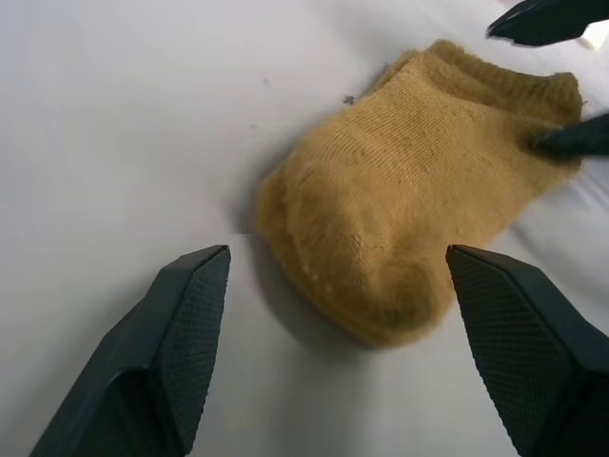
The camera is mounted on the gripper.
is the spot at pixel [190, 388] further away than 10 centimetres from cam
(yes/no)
No.
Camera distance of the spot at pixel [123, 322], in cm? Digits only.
6.6
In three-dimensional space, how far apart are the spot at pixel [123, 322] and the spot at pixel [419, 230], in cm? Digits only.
9.4
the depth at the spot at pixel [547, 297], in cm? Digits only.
6.8
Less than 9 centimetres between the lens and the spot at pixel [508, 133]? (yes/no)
No.
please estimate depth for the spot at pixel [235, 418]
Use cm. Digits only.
8.5
